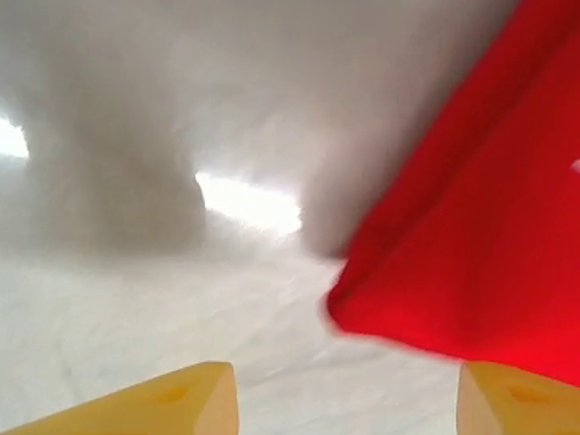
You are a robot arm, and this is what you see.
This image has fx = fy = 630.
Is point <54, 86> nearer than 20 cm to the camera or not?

Yes.

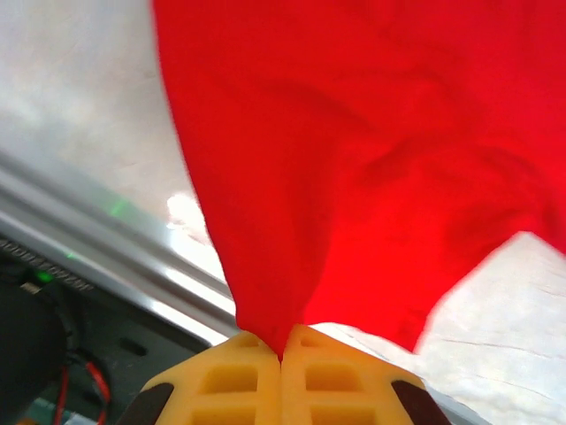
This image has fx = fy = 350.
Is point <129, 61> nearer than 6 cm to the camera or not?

No.

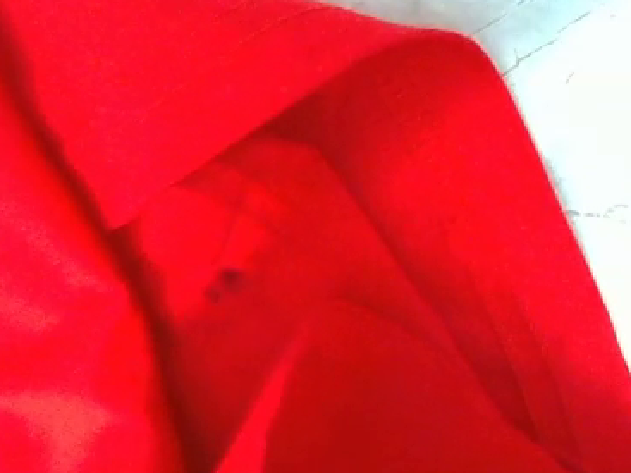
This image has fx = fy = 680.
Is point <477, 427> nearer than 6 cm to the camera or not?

No.

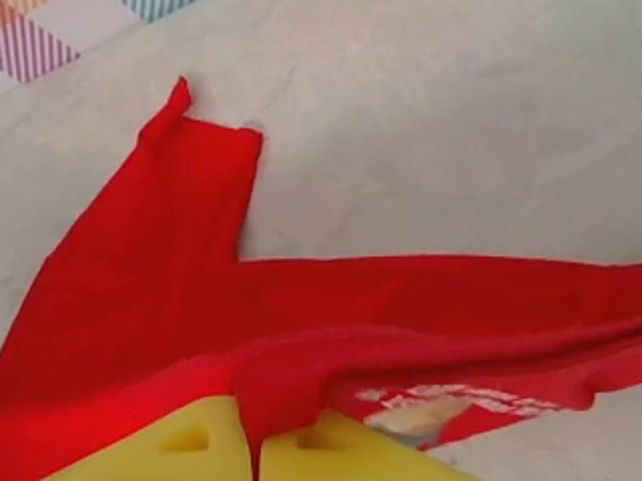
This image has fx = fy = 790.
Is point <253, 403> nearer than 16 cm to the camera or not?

Yes.

